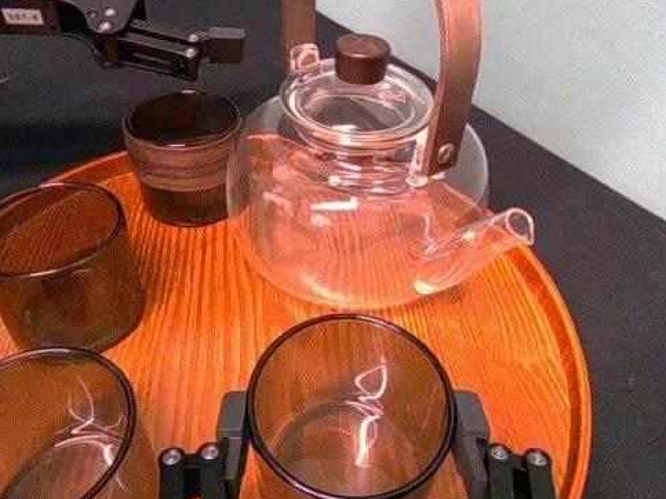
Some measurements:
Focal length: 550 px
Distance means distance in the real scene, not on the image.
So how far is point x=406, y=421 from point x=146, y=86? Answer: Somewhere around 0.419 m.
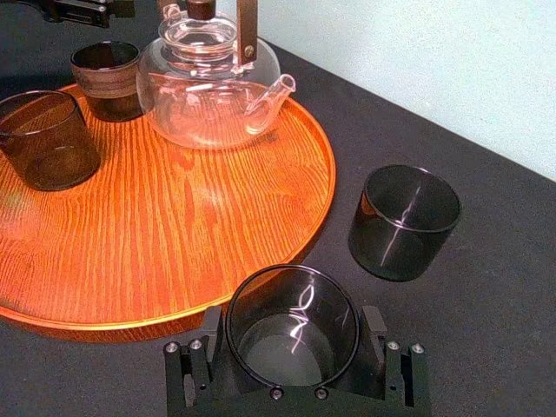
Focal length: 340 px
So how far is point x=162, y=95 from point x=23, y=311? Answer: Somewhere around 0.202 m.
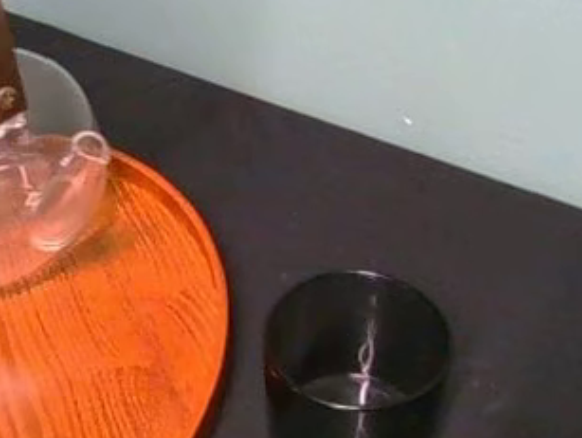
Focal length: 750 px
So how far is point x=402, y=429 from point x=435, y=245? Answer: Somewhere around 0.160 m.
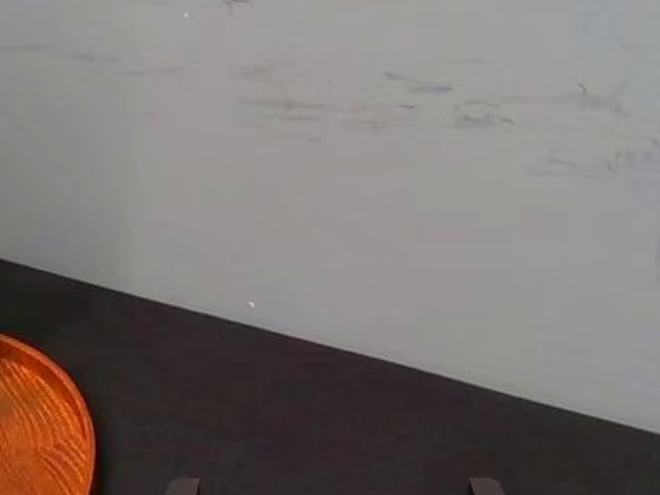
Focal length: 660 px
So how far is point x=420, y=464 from point x=492, y=276? Answer: Somewhere around 0.125 m.
